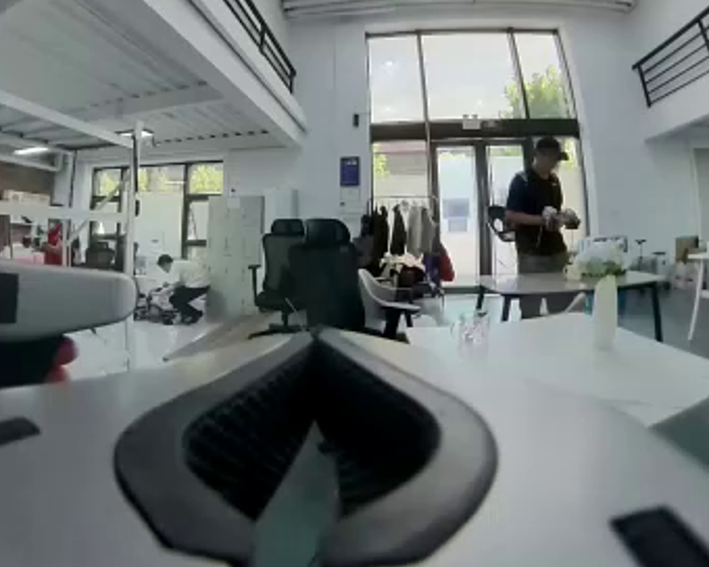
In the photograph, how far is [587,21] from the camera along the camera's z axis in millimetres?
3539

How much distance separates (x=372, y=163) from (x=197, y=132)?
9.377 feet

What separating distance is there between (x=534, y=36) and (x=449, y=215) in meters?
3.509

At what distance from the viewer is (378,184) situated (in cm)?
460.8

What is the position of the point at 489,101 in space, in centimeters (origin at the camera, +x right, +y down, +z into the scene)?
(221.0, -270.0, 424.1)

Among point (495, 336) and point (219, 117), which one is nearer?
point (495, 336)

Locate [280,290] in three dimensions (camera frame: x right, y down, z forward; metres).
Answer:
(-0.666, 0.081, 2.880)

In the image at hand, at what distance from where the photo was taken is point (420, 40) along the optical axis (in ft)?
13.595

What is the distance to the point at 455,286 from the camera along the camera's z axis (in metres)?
4.749

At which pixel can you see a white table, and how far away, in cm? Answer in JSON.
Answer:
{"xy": [580, 365], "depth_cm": 74.6}

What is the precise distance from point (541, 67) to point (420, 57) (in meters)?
2.071

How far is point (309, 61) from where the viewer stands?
164.08 inches

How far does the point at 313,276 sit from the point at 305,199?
3.105 meters

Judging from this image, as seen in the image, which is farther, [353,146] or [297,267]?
[353,146]

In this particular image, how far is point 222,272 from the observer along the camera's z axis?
4434 mm

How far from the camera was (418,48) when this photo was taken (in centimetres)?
417.9

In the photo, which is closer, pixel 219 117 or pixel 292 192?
pixel 219 117

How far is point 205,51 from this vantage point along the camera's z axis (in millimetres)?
1656
